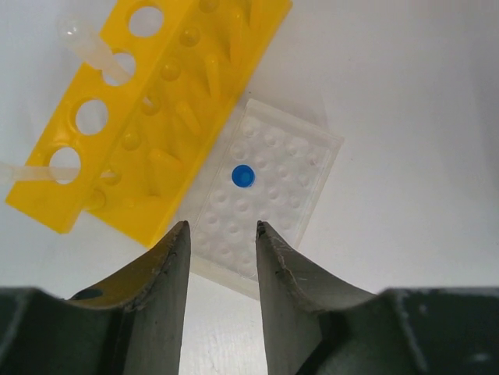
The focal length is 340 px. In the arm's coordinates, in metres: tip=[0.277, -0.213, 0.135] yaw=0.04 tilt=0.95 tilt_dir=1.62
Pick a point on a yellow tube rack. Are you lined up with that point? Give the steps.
Yellow tube rack: pixel (152, 109)
Spot straight below the gripper: (225, 221)
Offset right in the image ≈ -0.059 m
Offset up in the image ≈ 0.088 m
Image right, in the arm's axes = (cos(yaw), sin(yaw)) = (cos(0.04), sin(0.04)) = (0.999, 0.040)
Image up, in the arm's axes = (-sin(yaw), cos(yaw)) = (-0.040, 0.999)
Move = offset right × image right + offset up × image up = -0.059 × (0.999, 0.040) + 0.088 × (-0.040, 0.999) = (-0.062, 0.086) m
Target = tip + move = (0.277, -0.213) + (-0.062, 0.086) = (0.215, -0.127) m
Length of the move = √((-0.062)² + 0.086²) = 0.106 m
Lined up (within 0.02 m)? 0.106 ≥ 0.02, so no
